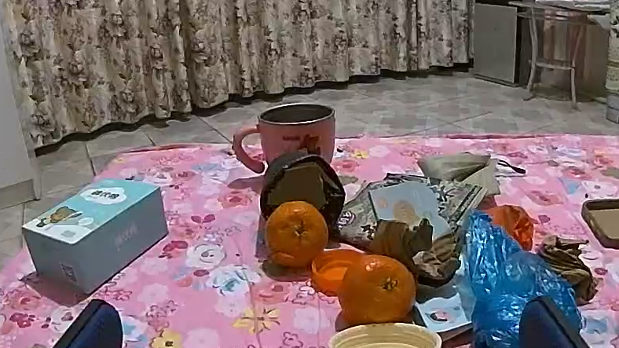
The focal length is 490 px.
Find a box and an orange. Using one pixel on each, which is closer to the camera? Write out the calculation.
Box: pixel (83, 239), depth ~ 32.4 cm
Orange: pixel (376, 293), depth ~ 27.8 cm
Compare the depths: 27.8 < 32.4
Closer to the camera: orange
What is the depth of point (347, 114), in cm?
239.1
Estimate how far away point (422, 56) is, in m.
3.026
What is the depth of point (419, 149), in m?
0.562
